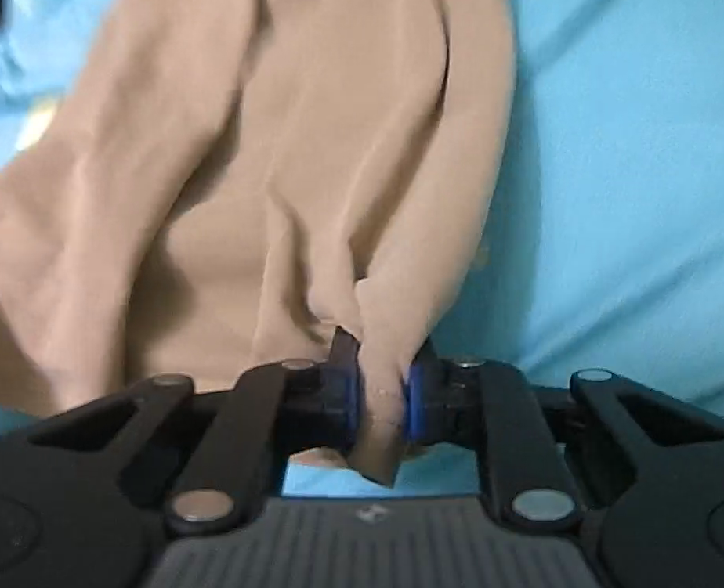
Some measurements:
Relative to the camera, the spot at pixel <468, 568> sits at a depth of 5.8 cm.
The vector from the spot at pixel <433, 38> to the spot at pixel <34, 99> has a length of 26.6 cm.
A string stretched from the spot at pixel <468, 568> to the spot at pixel <497, 286> would measure 16.6 cm.
Measured point to point, the spot at pixel <300, 35> and the spot at pixel <39, 201> are 13.9 cm apart.
The spot at pixel <39, 201> sits 22.2 cm from the camera.
